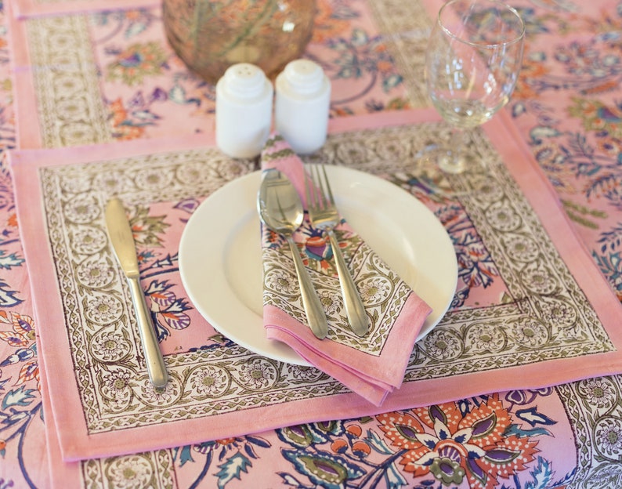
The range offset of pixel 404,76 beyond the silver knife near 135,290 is 30.2 centimeters.
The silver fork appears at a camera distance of 100.4 centimeters.
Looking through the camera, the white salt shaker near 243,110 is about 106.0 centimeters away.
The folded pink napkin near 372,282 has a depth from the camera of 94.4 centimeters.
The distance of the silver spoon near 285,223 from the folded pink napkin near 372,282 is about 11.0 centimeters.
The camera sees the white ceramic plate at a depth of 98.7 centimeters.
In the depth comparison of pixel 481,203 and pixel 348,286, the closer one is pixel 348,286.
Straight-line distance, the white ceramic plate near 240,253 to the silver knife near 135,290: 10.5 centimeters.
